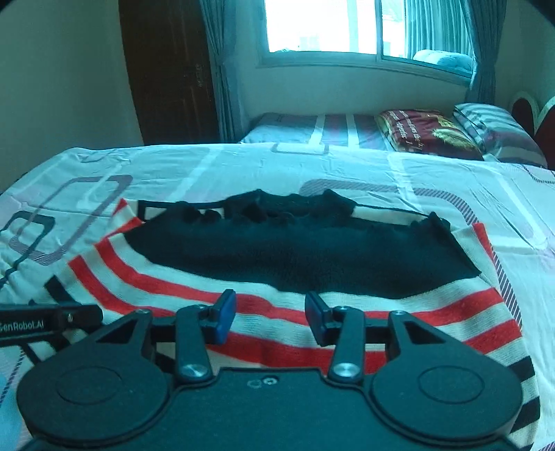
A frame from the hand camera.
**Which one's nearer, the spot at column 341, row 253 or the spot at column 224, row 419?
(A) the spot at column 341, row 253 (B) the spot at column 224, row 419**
(B) the spot at column 224, row 419

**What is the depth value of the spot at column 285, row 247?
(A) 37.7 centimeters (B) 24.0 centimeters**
(B) 24.0 centimeters

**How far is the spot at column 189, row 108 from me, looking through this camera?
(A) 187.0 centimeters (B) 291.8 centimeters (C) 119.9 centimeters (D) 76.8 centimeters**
(A) 187.0 centimeters

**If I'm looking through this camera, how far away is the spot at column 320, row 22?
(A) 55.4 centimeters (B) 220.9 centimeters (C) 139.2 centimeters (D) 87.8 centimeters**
(C) 139.2 centimeters

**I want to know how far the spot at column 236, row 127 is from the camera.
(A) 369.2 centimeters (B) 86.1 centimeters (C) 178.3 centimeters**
(C) 178.3 centimeters

